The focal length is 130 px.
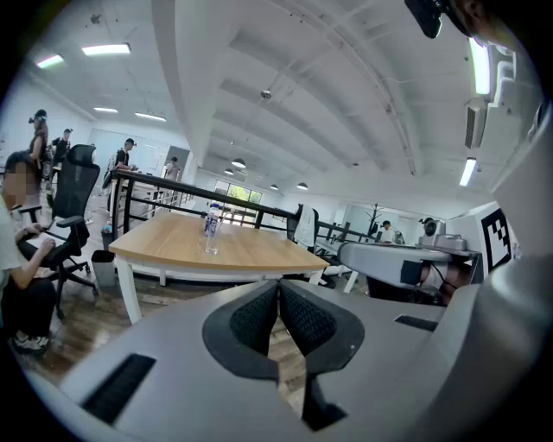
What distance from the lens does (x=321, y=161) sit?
5.53 meters

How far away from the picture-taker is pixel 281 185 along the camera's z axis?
7.34 meters

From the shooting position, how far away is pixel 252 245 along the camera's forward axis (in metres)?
0.87

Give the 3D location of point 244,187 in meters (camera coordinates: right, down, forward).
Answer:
(-1.854, -1.757, 7.004)

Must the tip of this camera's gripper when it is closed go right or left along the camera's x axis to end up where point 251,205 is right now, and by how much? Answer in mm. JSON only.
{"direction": "left", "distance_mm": 313}

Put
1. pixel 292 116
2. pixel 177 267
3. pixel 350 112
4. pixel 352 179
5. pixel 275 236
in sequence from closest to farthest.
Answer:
pixel 177 267 < pixel 275 236 < pixel 350 112 < pixel 292 116 < pixel 352 179

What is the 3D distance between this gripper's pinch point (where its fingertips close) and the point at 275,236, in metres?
1.22

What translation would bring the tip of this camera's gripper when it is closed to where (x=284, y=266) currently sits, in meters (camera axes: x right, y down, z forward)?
(0.027, 0.207, 0.586)

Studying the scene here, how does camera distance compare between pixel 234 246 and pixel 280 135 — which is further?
pixel 280 135

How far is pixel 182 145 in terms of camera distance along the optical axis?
4.10 meters

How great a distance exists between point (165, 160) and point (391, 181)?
903.5 centimetres

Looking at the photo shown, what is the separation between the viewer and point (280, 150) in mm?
5448

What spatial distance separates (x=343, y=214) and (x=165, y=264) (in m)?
6.68

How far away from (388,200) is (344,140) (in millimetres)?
3002

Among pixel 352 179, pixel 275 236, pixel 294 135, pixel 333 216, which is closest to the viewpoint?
pixel 275 236

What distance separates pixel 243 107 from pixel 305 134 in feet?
7.12

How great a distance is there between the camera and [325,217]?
641.9 centimetres

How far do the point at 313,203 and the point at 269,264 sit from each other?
650.4cm

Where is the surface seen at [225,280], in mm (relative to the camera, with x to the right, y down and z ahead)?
(-647, 753, 1463)

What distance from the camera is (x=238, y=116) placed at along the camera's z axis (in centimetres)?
365.9

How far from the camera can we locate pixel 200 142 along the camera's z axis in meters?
3.78

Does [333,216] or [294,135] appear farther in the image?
[333,216]

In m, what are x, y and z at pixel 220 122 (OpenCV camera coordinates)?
(-2.155, -3.648, 3.987)

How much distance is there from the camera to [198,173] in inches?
238.26

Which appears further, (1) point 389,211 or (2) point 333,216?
(2) point 333,216

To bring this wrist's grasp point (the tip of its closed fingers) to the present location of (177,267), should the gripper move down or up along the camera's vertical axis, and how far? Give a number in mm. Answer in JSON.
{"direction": "down", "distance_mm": 138}

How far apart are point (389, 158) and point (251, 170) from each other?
629.9 centimetres
